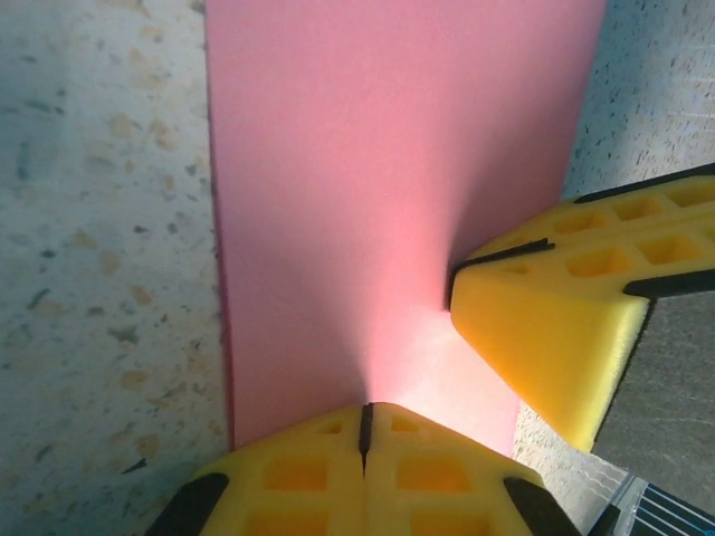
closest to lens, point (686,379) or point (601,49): point (686,379)
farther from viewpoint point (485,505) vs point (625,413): point (625,413)
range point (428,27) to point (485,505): 7.4cm
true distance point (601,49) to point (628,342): 9.2cm
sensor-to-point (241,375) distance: 6.8cm
